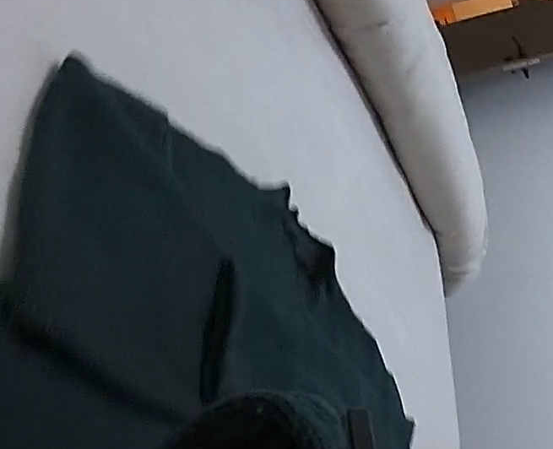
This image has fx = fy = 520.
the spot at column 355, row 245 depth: 63 cm
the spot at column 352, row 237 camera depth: 63 cm
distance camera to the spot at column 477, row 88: 221 cm
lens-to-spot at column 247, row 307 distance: 36 cm
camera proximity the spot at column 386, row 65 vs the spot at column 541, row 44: The spot at column 386, row 65
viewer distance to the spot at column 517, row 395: 142 cm
